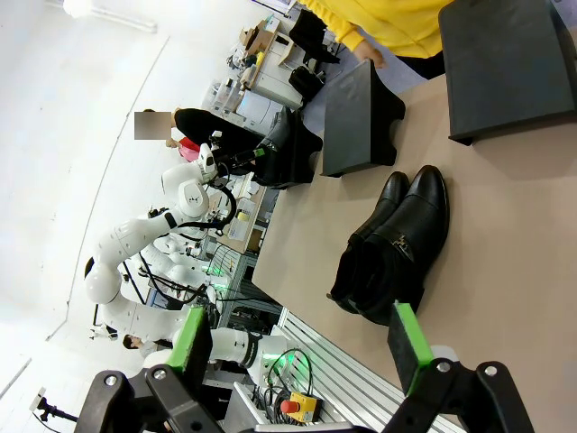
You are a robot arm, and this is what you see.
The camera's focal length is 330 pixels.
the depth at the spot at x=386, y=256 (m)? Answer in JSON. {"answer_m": 0.46}
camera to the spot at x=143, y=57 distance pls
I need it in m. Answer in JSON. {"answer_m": 4.33}
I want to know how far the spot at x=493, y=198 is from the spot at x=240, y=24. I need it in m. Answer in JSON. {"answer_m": 5.62}
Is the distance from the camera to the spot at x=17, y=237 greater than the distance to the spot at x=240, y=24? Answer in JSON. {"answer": false}
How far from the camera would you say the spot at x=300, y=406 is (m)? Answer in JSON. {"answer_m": 0.79}
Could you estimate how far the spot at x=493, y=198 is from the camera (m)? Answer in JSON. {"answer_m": 0.40}
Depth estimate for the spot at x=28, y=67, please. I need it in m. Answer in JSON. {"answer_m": 3.47}
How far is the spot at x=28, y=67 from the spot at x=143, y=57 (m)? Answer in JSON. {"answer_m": 1.98}
